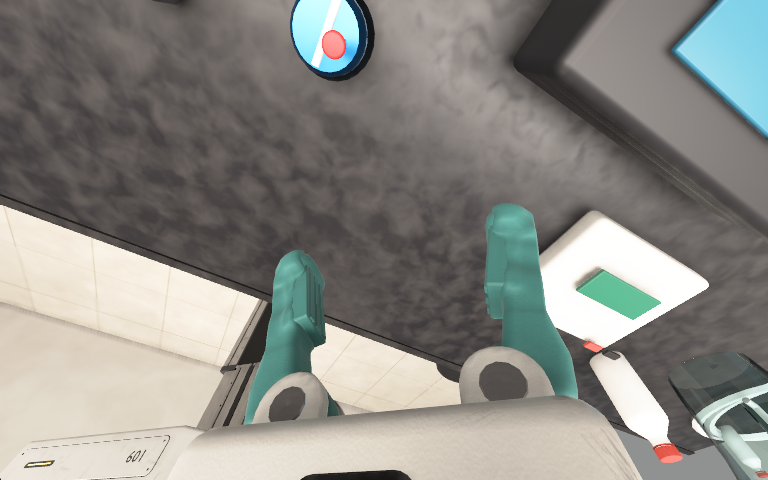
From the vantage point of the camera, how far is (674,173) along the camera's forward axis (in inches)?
13.89

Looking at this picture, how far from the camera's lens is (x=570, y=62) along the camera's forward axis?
26.2 cm

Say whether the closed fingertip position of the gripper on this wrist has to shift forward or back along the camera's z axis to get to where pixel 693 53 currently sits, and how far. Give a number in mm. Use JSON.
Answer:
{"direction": "forward", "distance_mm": 122}

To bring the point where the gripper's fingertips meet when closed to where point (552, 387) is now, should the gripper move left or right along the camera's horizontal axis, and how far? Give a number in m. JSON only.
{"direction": "right", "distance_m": 0.028}

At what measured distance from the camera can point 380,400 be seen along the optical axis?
9.001 ft

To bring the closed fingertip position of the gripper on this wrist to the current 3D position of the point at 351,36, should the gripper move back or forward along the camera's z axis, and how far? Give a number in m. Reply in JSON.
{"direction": "forward", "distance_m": 0.199}

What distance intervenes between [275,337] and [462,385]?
0.060 m

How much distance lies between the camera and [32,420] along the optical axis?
1.783m

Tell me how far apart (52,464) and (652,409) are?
111.2cm

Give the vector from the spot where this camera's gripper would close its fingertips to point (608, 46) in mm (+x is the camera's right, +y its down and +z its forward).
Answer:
(195, -177, 130)

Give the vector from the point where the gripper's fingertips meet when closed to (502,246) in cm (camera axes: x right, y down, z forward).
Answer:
(3.3, -0.1, -3.0)

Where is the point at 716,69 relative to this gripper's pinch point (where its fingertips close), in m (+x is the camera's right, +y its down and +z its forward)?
(0.289, -0.155, 0.128)

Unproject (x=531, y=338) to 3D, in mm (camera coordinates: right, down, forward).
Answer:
(34, 23, 66)

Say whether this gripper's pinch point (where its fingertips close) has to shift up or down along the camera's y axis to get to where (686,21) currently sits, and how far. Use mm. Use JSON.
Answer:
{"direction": "up", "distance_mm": 190}

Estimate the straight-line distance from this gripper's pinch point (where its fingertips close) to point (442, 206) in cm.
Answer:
40.2

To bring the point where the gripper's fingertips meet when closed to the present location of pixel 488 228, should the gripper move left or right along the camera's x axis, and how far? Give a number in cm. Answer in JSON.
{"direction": "right", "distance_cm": 3.3}

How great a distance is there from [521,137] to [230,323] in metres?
2.347

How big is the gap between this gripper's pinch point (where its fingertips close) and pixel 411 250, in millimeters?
447

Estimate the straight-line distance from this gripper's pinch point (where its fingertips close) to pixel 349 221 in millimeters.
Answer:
419

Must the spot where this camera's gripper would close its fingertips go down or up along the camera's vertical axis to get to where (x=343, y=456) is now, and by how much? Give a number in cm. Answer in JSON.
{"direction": "down", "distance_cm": 2.9}
